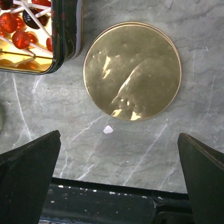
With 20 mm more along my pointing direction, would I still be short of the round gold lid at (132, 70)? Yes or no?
Yes
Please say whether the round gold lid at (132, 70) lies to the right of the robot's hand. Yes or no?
Yes
